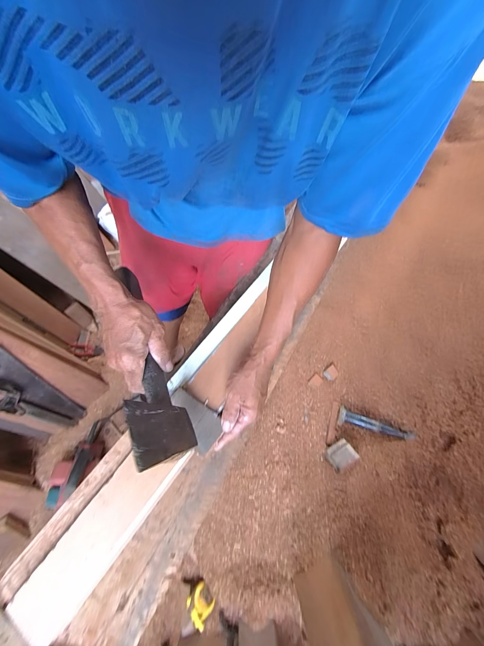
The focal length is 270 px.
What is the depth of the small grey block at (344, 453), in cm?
65.9
